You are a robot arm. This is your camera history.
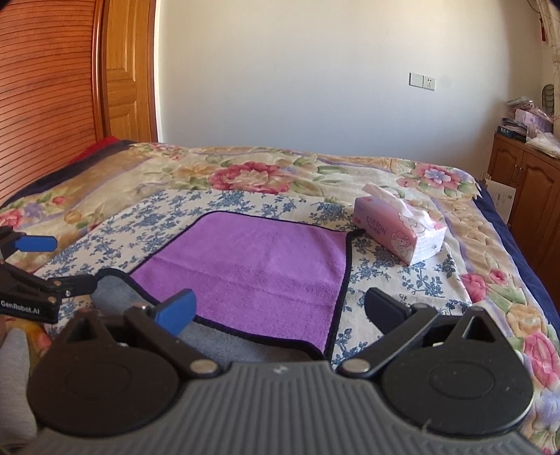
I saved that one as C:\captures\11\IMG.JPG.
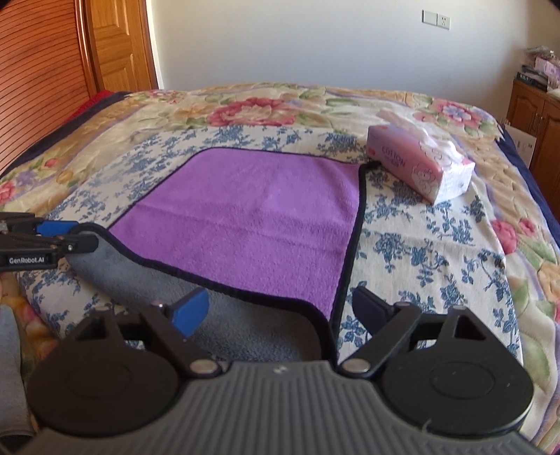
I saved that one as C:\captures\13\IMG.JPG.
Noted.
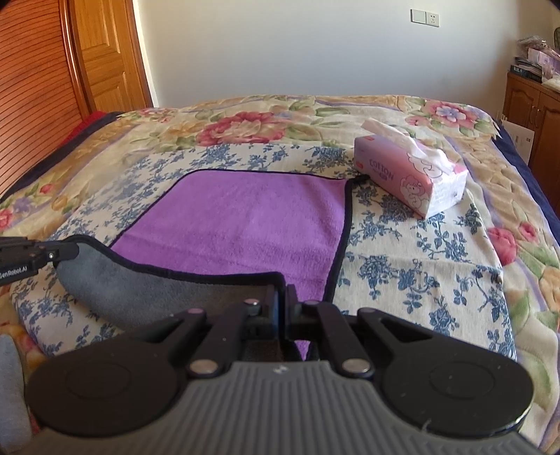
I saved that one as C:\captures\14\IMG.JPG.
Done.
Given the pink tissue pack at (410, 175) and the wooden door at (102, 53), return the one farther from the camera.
the wooden door
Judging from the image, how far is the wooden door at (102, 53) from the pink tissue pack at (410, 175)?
1.9 m
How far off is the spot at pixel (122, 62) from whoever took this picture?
1.3 m
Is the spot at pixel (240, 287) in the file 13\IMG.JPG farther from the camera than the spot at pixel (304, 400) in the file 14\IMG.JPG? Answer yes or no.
yes
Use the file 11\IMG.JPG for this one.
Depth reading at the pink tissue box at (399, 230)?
0.4 m
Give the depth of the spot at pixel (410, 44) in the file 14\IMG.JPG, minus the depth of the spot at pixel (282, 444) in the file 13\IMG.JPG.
1.0 m
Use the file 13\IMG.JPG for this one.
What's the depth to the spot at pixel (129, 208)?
0.3 m
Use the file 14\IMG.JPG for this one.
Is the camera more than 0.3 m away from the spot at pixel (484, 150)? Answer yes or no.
yes
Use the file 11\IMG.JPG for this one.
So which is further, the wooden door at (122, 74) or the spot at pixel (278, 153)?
the wooden door at (122, 74)
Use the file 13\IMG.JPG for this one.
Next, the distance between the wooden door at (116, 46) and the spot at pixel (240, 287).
1.9 m
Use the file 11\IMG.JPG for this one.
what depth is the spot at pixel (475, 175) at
1.4 m
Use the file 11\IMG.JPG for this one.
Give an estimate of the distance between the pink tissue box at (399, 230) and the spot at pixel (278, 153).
0.7 m
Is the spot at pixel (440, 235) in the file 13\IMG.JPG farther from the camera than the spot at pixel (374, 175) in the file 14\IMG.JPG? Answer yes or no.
no
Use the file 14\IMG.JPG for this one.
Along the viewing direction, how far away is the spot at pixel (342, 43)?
1.2 m
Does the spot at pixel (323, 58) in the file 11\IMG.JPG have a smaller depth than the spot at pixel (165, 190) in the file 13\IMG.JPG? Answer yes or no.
no
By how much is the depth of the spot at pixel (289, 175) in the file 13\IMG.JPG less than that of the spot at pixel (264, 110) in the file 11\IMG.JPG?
1.3 m
